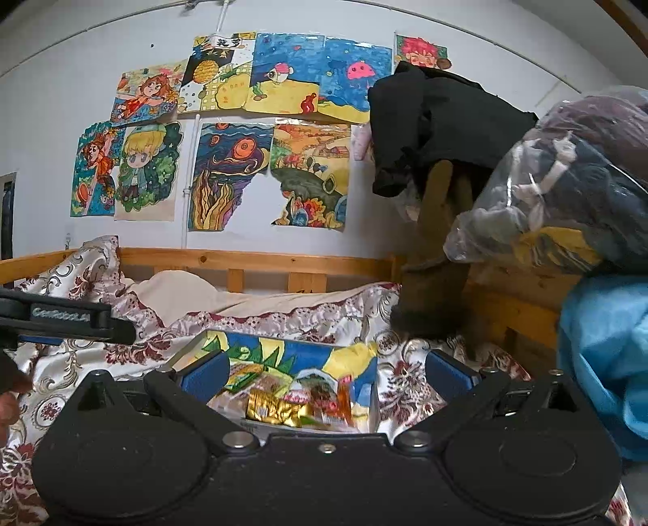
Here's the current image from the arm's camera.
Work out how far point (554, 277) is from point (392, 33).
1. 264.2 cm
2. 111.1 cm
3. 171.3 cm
2. 111.1 cm
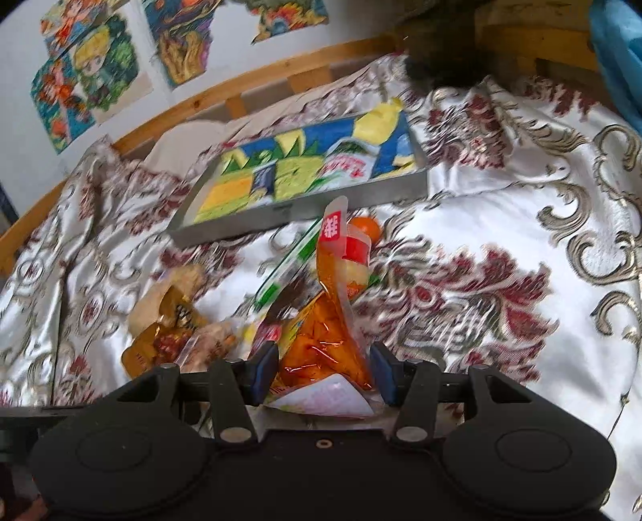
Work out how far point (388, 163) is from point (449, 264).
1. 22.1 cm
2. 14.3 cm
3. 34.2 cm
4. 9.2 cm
1. 22.1 cm
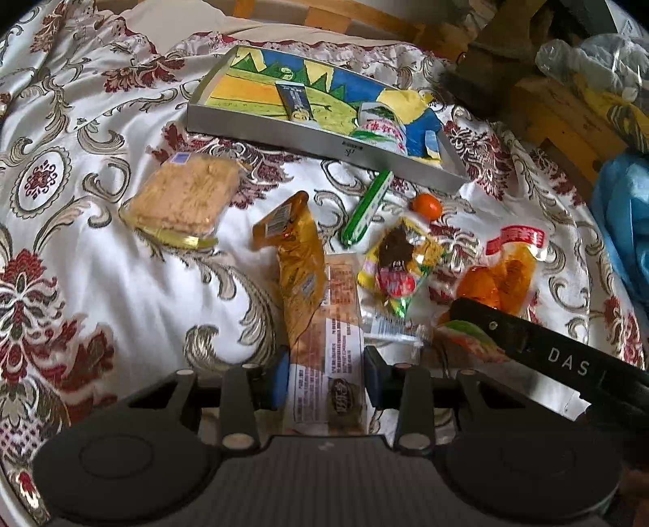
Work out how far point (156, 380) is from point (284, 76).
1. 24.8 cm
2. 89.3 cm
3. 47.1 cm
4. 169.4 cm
3. 47.1 cm
